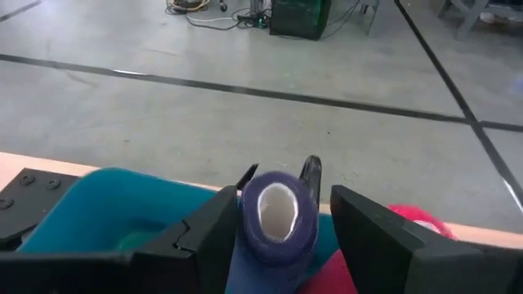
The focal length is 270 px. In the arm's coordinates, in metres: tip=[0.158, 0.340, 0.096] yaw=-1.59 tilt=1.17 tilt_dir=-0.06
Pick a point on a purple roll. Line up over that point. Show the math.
Purple roll: at (276, 236)
Going straight down, the gripper lands at: (287, 195)
Gap right in the image ≈ -0.005 m
Gap up in the image ≈ -0.018 m
Image right, in the arm's axes = (cos(yaw), sin(yaw)) = (cos(-1.59), sin(-1.59)) = (-0.019, -1.000)
Image up, in the arm's axes = (-sin(yaw), cos(yaw)) = (1.000, -0.019)
Move = gap right × image right + gap up × image up = -0.005 × (-0.019, -1.000) + (-0.018) × (1.000, -0.019) = (-0.018, 0.005) m
New position = tip + move = (0.158, 0.340) + (-0.018, 0.005) = (0.140, 0.345) m
Distance to move = √((-0.018)² + 0.005²) = 0.019 m
Lined up to begin with (within 0.02 m)? 0.019 < 0.02, so yes
